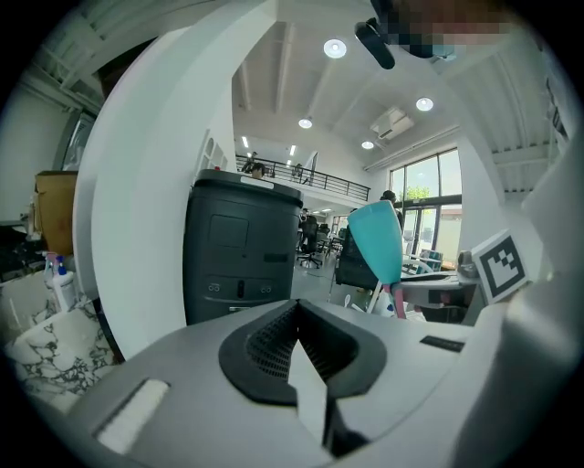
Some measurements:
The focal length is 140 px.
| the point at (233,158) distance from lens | 2.81 m |
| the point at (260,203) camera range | 0.58 m |
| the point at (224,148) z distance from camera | 2.09 m |
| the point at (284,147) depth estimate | 5.25 m |
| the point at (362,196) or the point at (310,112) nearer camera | the point at (310,112) |
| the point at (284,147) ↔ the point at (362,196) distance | 4.28 m |
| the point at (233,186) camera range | 0.50 m |
